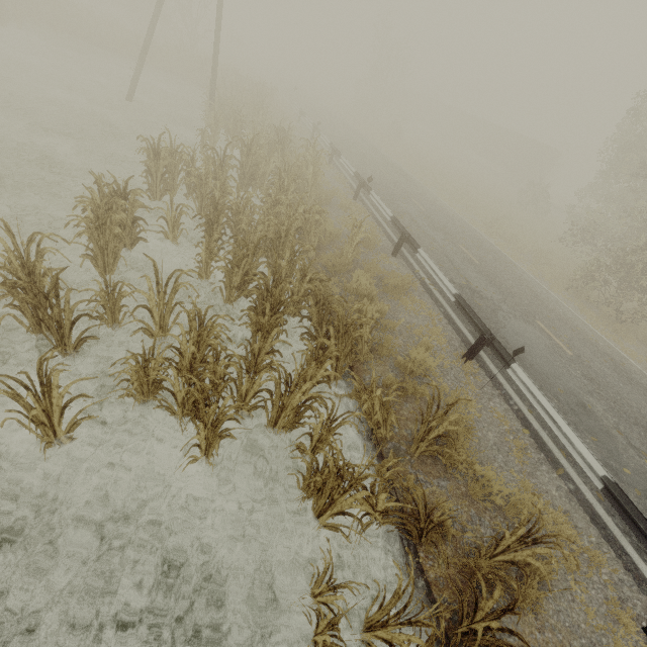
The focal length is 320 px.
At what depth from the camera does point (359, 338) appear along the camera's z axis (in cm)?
644

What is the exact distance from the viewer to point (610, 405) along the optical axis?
8211mm

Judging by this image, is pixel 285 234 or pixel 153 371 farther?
pixel 285 234

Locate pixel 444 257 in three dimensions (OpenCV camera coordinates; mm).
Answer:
(4700, -2576, 12586)

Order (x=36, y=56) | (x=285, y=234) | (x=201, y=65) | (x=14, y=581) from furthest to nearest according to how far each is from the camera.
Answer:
(x=201, y=65) → (x=36, y=56) → (x=285, y=234) → (x=14, y=581)

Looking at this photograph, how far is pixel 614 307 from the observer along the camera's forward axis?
48.8ft

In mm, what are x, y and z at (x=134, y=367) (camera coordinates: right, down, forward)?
(-2497, 583, 4285)

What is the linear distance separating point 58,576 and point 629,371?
1441 centimetres

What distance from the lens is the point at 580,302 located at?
14680mm

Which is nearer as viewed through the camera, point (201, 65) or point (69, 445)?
point (69, 445)

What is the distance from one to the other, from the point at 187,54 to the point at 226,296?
29.8 metres

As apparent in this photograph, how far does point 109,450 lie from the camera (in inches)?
176

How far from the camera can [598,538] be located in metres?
5.36

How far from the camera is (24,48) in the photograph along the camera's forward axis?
1722cm

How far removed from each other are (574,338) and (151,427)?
41.0 feet

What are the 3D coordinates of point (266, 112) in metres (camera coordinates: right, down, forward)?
(-3.05, -11.25, 17.27)

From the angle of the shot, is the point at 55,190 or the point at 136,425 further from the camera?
the point at 55,190

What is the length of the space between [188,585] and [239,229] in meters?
7.66

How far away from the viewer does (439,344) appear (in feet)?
27.1

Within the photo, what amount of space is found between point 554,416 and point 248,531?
228 inches

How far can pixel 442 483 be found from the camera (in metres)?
5.21

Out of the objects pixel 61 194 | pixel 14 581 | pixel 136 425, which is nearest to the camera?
pixel 14 581
